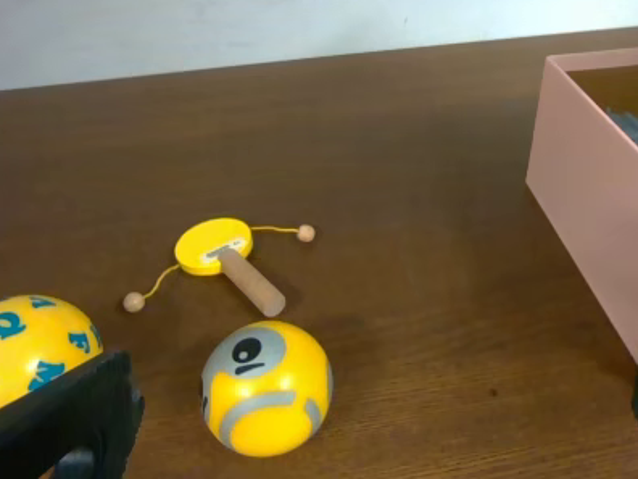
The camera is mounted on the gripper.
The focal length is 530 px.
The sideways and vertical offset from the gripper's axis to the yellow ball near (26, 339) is 16 centimeters to the left and 8 centimeters down.
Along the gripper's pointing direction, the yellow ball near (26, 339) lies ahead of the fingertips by 10 centimeters.
